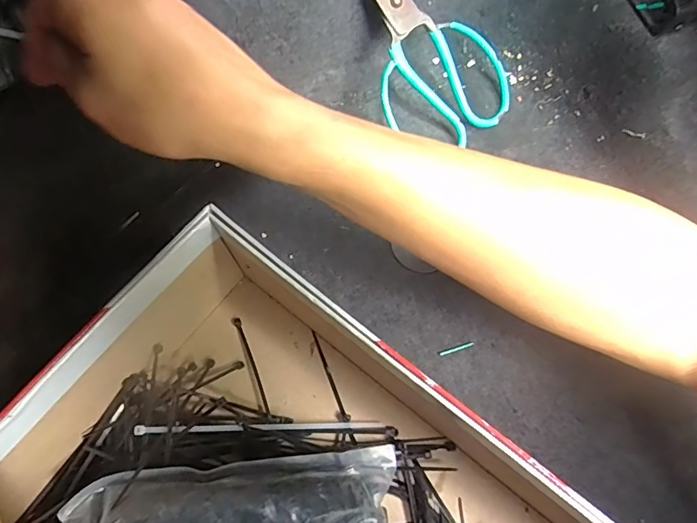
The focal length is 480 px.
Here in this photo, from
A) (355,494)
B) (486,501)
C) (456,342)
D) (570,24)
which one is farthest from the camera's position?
(570,24)

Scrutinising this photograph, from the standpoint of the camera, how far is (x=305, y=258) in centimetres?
34.5

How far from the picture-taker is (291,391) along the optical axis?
311 mm

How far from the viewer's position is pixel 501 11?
386 mm

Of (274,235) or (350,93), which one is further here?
(350,93)

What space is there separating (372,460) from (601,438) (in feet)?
0.514

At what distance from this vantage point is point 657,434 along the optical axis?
0.317 metres

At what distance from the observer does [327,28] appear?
0.364m

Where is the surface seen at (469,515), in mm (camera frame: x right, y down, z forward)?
(72, 152, 288)

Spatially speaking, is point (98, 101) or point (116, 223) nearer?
point (98, 101)

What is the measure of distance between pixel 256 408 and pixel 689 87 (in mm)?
365

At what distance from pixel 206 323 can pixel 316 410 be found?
3.66 inches

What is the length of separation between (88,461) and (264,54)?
11.17 inches

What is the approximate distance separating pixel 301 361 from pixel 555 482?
0.165 meters

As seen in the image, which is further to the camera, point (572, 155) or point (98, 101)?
point (572, 155)

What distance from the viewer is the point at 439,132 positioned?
39.3 cm

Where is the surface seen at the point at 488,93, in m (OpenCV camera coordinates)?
(0.116, -0.139, 0.397)

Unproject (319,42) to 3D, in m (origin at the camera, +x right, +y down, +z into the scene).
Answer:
(-0.022, -0.167, 0.368)

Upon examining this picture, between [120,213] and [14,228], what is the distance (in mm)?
64

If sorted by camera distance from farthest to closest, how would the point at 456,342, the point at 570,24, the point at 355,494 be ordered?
the point at 570,24 > the point at 456,342 > the point at 355,494

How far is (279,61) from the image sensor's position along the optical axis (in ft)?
1.158

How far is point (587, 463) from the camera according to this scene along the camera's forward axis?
1.030 feet

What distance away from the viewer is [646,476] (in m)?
0.308
